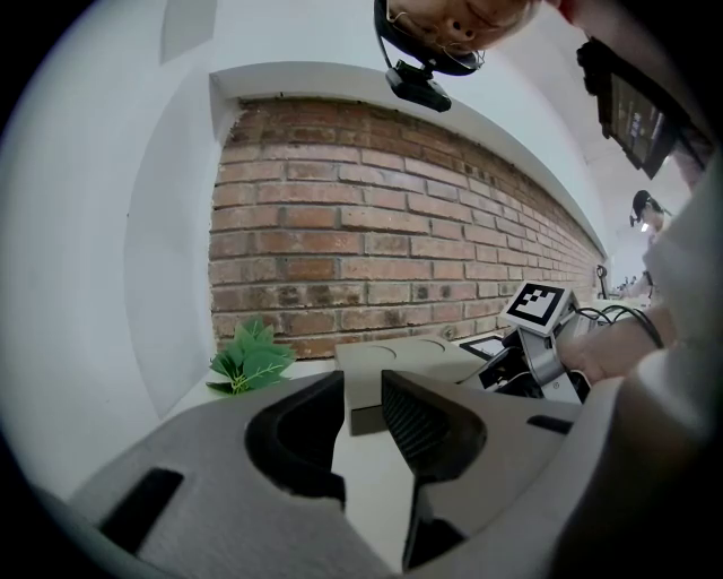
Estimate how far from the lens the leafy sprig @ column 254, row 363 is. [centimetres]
22.6cm

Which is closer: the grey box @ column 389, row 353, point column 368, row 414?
point column 368, row 414

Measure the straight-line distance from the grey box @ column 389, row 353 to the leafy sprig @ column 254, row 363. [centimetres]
22.8cm

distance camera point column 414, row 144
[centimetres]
40.5cm

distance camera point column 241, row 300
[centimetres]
32.3cm

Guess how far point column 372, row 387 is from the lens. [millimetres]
203mm

